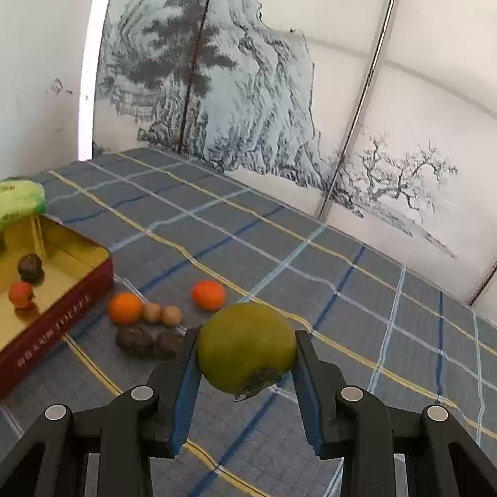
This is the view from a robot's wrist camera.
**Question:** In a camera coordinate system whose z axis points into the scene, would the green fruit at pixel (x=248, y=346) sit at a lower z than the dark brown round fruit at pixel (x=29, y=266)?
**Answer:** yes

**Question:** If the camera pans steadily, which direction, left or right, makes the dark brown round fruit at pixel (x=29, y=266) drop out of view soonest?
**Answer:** right

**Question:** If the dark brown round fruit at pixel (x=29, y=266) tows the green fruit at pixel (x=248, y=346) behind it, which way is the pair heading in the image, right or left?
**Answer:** left

